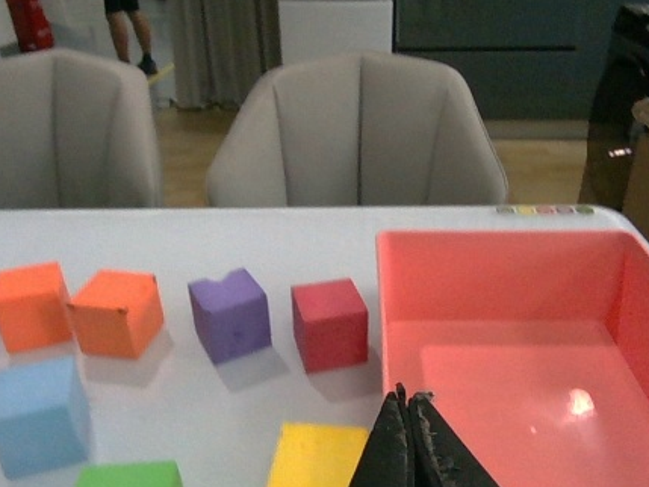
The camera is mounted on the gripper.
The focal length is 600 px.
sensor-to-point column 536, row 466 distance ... 450 mm
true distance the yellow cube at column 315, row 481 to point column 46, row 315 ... 350 mm
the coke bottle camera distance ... Not in frame
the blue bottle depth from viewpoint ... Blue bottle not found
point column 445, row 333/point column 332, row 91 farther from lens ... Point column 332, row 91
